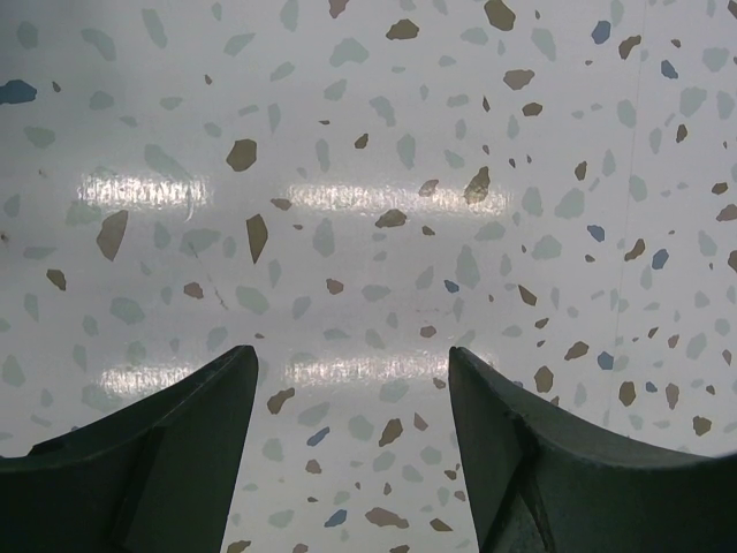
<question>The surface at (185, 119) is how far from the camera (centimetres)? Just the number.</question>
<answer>23.6</answer>
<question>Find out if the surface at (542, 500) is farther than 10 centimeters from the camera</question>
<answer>no</answer>
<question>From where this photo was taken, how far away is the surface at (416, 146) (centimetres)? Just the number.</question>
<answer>26.5</answer>
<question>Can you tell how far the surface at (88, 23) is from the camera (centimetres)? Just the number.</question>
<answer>22.1</answer>
